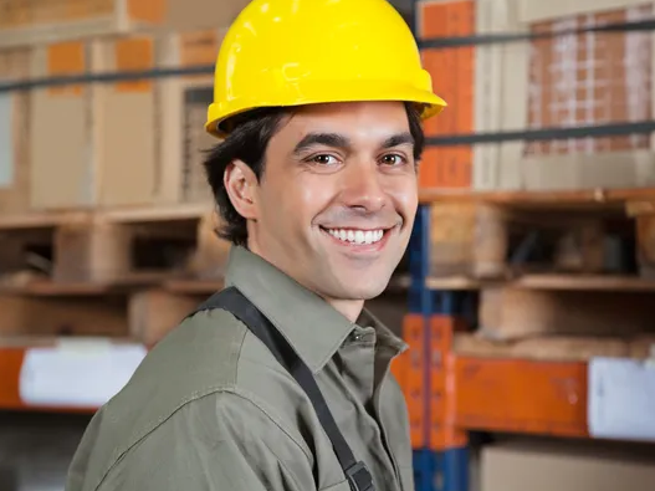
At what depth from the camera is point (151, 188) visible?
4017 millimetres

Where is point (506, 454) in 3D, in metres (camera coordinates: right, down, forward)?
(0.57, 0.67, 3.35)

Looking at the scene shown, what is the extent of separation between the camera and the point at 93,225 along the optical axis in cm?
415

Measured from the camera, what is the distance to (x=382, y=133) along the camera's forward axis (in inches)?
80.2

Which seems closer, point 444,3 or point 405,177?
point 405,177

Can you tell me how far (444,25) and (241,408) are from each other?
205 cm

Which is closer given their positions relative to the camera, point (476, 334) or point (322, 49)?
point (322, 49)

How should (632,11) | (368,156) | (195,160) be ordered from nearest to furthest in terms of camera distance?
(368,156)
(632,11)
(195,160)

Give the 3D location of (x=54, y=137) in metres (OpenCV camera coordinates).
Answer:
(-1.09, -0.43, 4.19)

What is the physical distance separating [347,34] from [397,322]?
7.11 ft

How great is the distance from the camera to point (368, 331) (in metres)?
2.09

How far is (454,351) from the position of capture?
3407 millimetres

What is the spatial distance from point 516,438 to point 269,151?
190 cm

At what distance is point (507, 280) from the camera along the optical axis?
334 cm

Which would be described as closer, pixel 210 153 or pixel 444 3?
pixel 210 153

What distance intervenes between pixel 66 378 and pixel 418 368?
4.80 ft

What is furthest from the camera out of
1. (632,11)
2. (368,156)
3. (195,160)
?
(195,160)

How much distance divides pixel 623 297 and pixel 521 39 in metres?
1.06

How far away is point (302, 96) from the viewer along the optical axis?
199 centimetres

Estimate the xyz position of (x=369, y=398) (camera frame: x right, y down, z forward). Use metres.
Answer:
(0.09, 0.32, 2.17)

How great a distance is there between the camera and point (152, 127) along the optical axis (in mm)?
4017

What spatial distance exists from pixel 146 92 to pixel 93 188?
0.43m

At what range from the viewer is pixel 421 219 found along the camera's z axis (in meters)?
3.47
